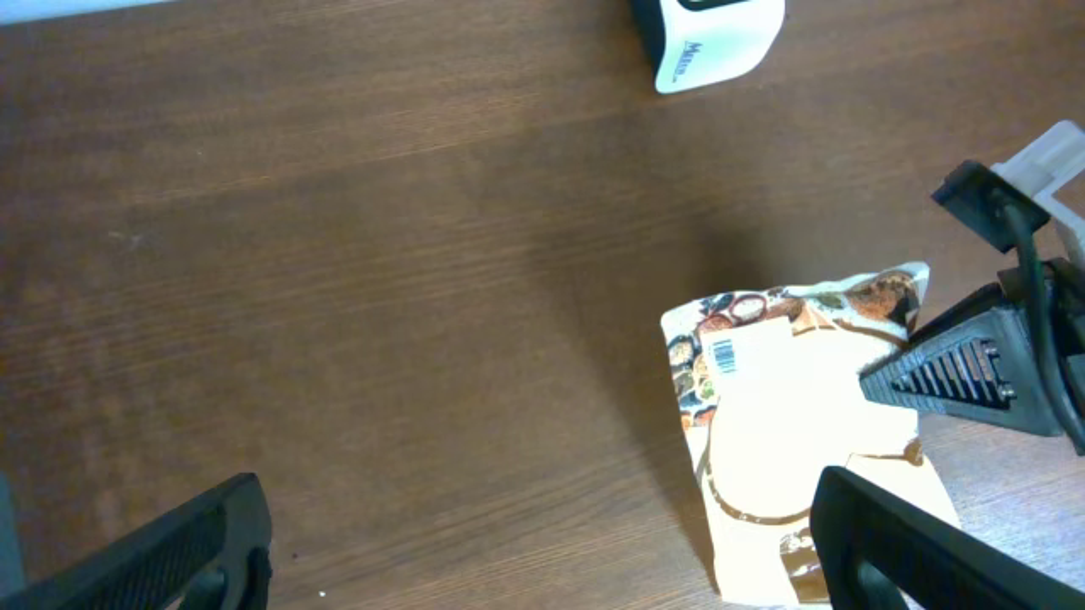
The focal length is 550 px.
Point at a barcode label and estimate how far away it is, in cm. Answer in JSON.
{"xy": [721, 348], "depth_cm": 32.4}
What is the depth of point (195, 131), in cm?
37.8
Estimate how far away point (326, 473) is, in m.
0.350
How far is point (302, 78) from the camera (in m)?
0.392
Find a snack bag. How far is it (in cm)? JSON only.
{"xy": [770, 348], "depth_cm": 32.0}
